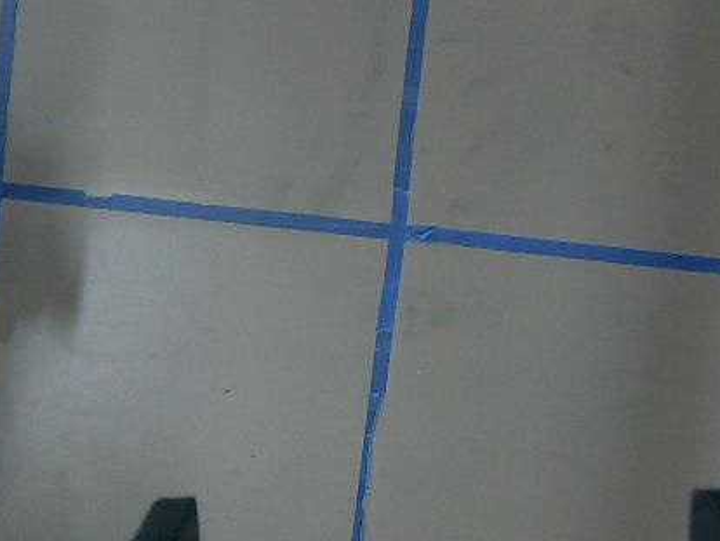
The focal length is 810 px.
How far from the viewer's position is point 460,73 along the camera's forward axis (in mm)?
479

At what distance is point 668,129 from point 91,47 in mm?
351

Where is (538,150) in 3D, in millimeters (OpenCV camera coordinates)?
(108, -73, 485)

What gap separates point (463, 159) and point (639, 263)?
0.13m

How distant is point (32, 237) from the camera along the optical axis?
0.49m

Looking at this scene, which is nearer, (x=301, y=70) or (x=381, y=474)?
(x=301, y=70)

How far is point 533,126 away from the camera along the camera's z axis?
48.3cm

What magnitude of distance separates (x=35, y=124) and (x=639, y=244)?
372 mm

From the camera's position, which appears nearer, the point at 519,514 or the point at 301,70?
the point at 301,70

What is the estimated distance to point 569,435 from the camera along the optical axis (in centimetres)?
50.8

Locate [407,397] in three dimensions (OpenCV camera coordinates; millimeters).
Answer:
(30, 78, 504)

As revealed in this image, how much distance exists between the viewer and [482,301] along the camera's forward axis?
497 millimetres

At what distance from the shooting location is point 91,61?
47.6cm

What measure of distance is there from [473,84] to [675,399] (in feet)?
0.76

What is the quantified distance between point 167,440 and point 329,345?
0.379ft

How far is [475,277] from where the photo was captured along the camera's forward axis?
495 millimetres

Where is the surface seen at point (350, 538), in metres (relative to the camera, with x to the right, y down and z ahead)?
(-0.006, 0.167, 0.514)

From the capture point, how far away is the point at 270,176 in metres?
0.49

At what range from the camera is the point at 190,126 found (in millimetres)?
482

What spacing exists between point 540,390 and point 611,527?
10.0 centimetres
